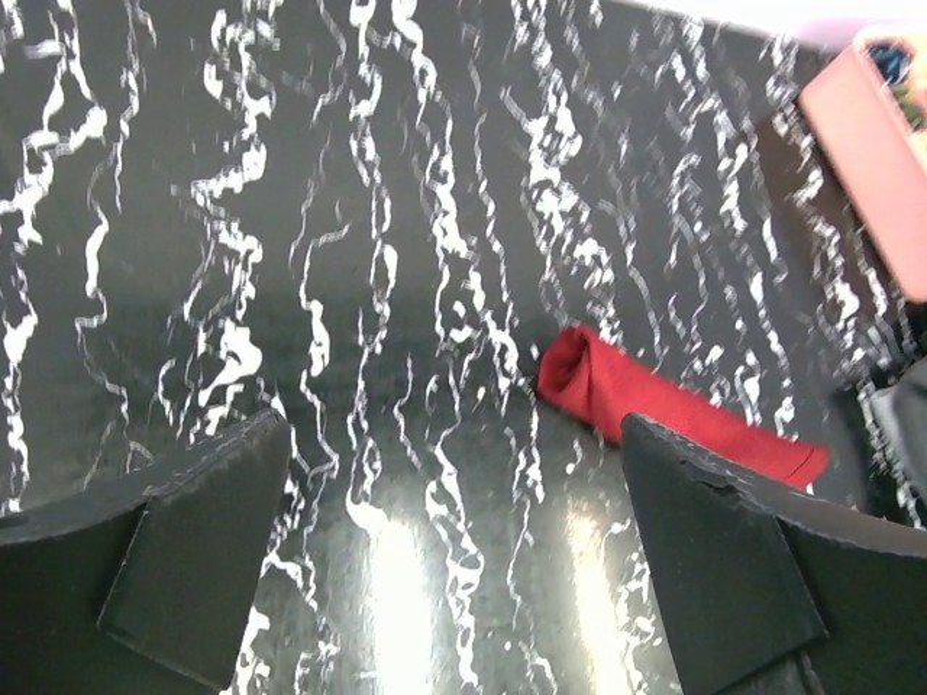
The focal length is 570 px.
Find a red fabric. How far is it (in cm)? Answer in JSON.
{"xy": [587, 377], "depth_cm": 41.2}
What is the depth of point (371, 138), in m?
0.463
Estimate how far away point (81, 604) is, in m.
0.065
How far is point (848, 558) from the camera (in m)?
0.065
